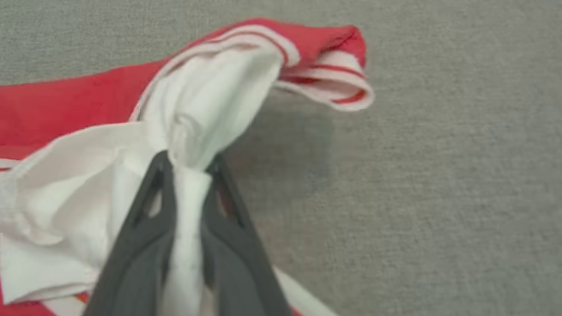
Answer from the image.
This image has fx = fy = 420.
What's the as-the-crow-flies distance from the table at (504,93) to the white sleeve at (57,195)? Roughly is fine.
20 centimeters
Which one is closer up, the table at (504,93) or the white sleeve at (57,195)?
the white sleeve
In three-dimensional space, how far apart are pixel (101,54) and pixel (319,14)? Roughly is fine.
12 centimeters
